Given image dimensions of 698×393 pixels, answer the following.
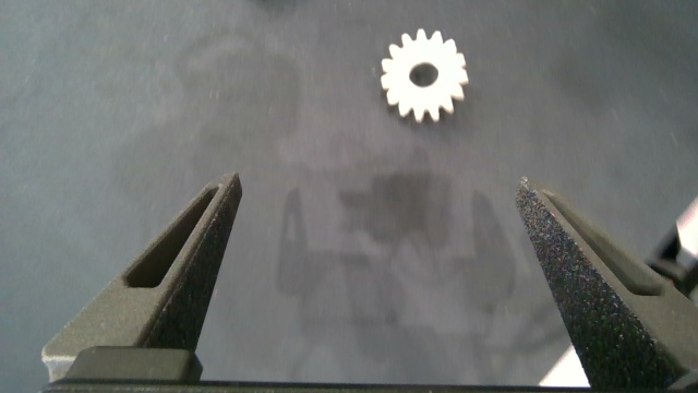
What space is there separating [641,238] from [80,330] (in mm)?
251

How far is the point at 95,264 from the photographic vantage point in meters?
0.210

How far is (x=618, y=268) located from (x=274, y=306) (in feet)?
0.556

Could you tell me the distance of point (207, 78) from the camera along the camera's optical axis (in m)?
0.203

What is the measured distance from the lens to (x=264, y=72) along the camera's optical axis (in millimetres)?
201

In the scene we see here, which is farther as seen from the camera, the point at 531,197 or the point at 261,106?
the point at 261,106

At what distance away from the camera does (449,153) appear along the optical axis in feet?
0.652

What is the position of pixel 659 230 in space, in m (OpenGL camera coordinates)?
(0.173, -0.019, -0.196)

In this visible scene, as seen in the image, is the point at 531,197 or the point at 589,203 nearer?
the point at 531,197

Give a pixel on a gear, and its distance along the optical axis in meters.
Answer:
[424,75], 0.182 meters

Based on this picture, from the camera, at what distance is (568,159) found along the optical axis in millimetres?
196

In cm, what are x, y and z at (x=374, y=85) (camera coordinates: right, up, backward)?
(1.5, 6.2, -19.9)

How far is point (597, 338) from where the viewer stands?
0.272 feet

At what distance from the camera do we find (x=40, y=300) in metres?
0.212

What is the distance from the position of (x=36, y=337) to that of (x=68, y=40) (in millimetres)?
179

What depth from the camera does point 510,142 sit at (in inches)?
7.77

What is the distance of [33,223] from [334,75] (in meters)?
0.200
